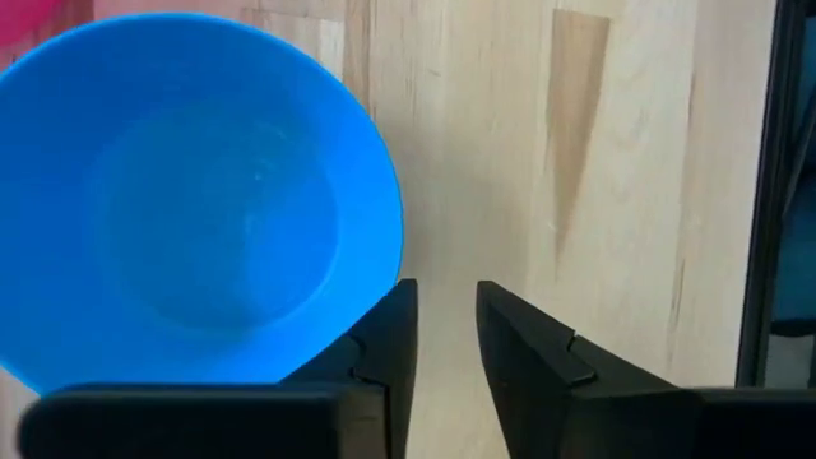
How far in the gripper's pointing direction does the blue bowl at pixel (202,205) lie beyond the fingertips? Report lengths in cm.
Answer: around 5.6 cm
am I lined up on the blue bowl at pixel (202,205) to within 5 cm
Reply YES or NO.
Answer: NO
